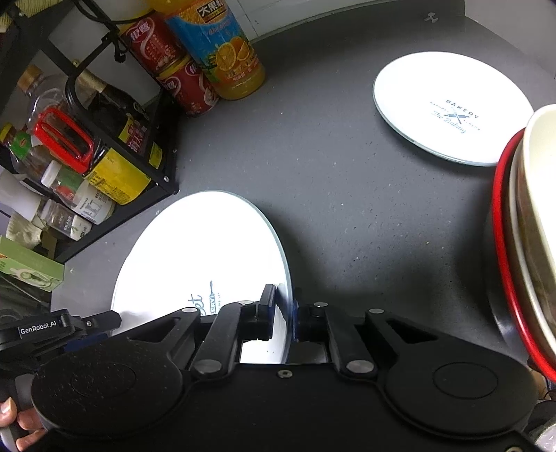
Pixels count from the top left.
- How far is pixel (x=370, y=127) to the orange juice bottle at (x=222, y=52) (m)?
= 0.208
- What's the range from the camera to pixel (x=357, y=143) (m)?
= 0.236
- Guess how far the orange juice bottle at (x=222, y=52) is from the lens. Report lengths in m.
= 0.266
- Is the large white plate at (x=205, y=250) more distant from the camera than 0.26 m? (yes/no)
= no
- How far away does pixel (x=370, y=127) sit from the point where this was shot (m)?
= 0.238
